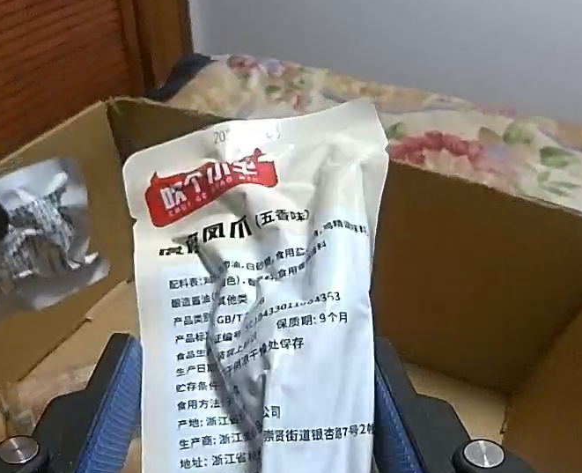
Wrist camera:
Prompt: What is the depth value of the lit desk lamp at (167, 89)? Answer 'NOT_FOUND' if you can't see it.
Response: NOT_FOUND

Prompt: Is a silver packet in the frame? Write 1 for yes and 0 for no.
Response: 1

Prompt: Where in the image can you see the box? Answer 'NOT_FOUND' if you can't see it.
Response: (570, 311)

